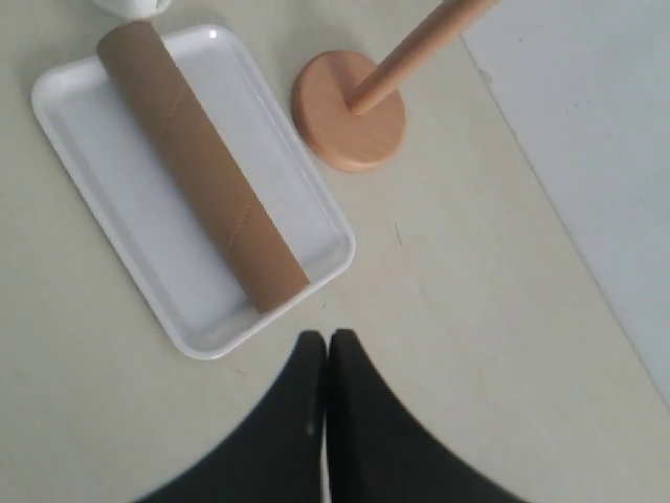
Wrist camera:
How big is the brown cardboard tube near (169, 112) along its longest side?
24.9 cm.

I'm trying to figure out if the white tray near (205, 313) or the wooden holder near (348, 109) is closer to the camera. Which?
The white tray.

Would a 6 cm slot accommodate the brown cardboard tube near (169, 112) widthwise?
Yes.

